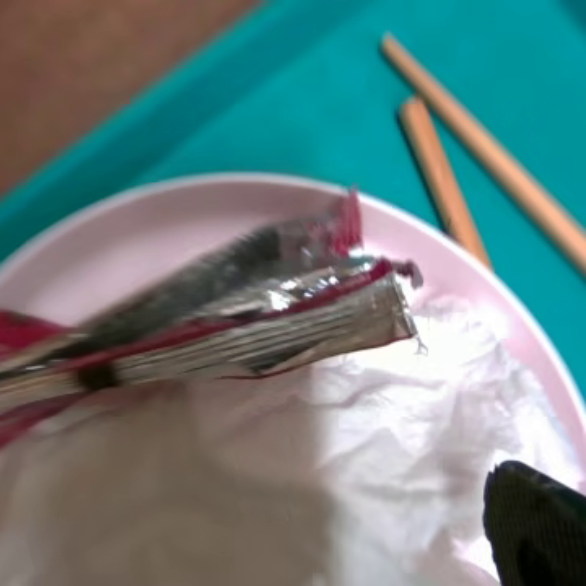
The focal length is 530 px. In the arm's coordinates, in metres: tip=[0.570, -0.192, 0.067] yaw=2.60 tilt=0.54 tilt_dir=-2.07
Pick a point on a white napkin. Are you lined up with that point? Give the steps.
White napkin: at (293, 479)
Going straight down, the gripper lands at: (238, 430)
Error right in the image: about 0.016 m
Error up in the image: about -0.013 m
Image right, in the arm's axes = (cos(yaw), sin(yaw)) = (cos(2.60), sin(2.60)) = (-0.857, 0.516)
Image up, in the arm's axes = (-sin(yaw), cos(yaw)) = (-0.516, -0.857)
Move = error right * image right + error up * image up = 0.016 * (-0.857, 0.516) + (-0.013) * (-0.516, -0.857) = (-0.007, 0.019) m
Target = tip + move = (0.570, -0.192) + (-0.007, 0.019) = (0.563, -0.173) m
Distance to move = sqrt((-0.007)^2 + 0.019^2) = 0.02025 m
Lined up (within 0.02 m)? 0.02025 >= 0.02, so no
